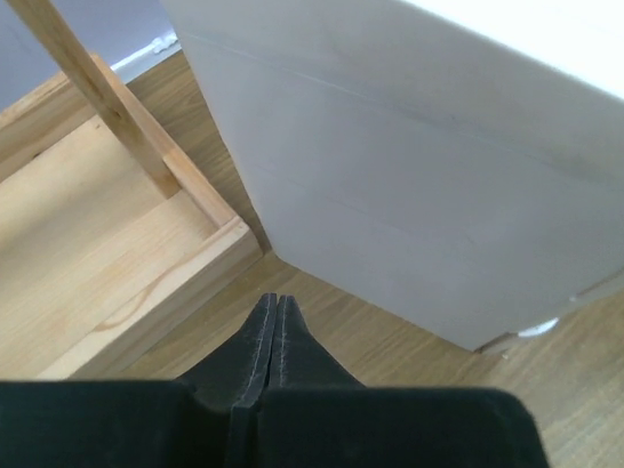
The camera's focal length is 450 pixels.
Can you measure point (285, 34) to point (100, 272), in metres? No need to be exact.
about 0.30 metres
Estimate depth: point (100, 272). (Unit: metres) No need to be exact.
about 0.36 metres
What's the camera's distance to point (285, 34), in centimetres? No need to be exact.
about 13 centimetres
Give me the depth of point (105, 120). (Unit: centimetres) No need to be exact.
about 28 centimetres
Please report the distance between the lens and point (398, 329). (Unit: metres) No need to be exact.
about 0.33 metres
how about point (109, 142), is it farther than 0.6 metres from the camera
nope
